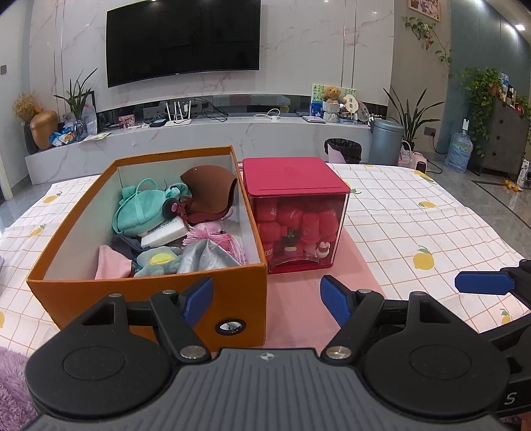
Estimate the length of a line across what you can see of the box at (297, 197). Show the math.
Physical span ≈ 15.5 cm
Opposite edges: (294, 157), (304, 270)
Span in pixels = √((304 - 294)² + (270 - 157)²) = 113 px
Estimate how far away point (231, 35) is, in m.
1.37
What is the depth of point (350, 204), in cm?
47.2
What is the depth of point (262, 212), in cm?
27.3
